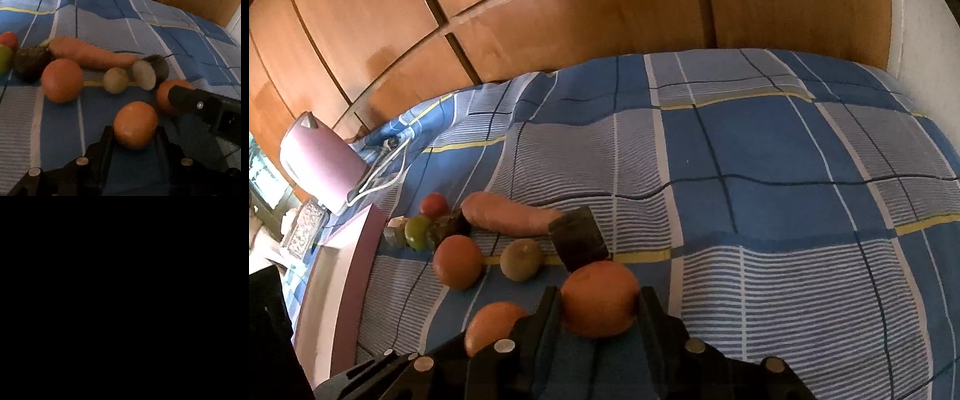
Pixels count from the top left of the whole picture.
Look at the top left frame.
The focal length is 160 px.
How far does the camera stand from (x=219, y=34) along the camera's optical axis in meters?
0.390

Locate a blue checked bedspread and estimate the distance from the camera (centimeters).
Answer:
(5,128), 10.7 centimeters

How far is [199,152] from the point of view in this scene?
13.6 cm

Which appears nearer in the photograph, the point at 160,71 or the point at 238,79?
the point at 160,71

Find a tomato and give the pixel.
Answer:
[7, 41]

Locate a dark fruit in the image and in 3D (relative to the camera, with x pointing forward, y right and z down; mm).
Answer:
(31, 63), at (138, -89, -32)

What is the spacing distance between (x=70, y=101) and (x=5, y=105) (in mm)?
64

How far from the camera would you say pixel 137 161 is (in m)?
0.122

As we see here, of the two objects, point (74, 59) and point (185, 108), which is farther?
point (74, 59)

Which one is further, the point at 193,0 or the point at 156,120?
the point at 193,0

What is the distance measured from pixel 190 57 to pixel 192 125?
121mm

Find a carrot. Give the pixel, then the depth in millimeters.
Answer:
[88,54], 166 millimeters

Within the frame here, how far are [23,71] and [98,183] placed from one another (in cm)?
12.6

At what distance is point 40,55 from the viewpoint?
5.62 inches

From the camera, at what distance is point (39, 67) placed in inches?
5.58

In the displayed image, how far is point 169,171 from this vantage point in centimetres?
7.4

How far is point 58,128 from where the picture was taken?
0.123 m

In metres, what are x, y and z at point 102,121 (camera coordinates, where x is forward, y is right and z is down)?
(0.139, -0.016, 0.020)

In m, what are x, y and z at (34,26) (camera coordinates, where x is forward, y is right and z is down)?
(0.201, -0.133, -0.106)

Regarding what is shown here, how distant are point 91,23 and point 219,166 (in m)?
0.246

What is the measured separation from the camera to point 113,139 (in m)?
0.117

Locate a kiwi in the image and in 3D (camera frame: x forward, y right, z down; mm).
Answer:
(116, 80), at (151, -4, -16)
